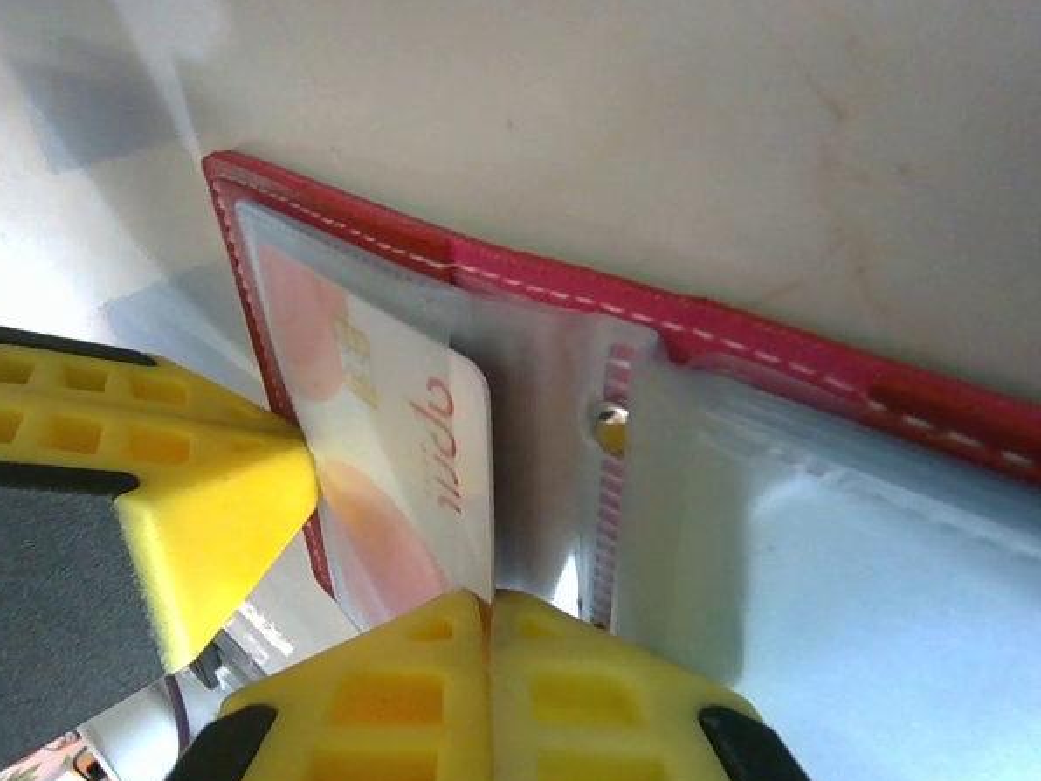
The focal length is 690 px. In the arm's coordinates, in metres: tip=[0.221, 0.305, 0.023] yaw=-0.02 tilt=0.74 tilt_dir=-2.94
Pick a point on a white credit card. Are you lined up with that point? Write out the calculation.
White credit card: pixel (390, 406)
Where the gripper would land, going straight down: (530, 589)
Gap right in the picture ≈ -0.023 m
Gap up in the picture ≈ 0.024 m
Picture right, in the arm's axes = (cos(yaw), sin(yaw)) = (cos(-0.02), sin(-0.02)) = (1.000, -0.020)
Picture up, in the arm's axes = (-sin(yaw), cos(yaw)) = (0.020, 1.000)
Move = gap right * picture right + gap up * picture up = -0.023 * (1.000, -0.020) + 0.024 * (0.020, 1.000) = (-0.023, 0.024) m
Target = tip + move = (0.221, 0.305) + (-0.023, 0.024) = (0.198, 0.329) m
Length of the move = sqrt((-0.023)^2 + 0.024^2) = 0.033 m
Lined up (within 0.02 m)? 0.033 >= 0.02, so no
